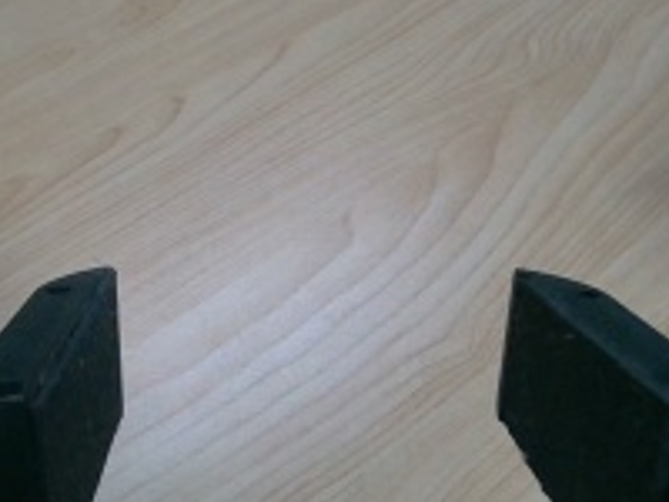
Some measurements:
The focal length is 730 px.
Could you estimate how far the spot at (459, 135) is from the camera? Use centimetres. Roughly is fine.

34 cm.

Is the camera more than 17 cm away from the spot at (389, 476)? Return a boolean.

True

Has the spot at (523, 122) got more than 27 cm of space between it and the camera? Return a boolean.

True

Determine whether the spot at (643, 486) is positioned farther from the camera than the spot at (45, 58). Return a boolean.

False

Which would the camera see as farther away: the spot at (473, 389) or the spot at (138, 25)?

The spot at (138, 25).

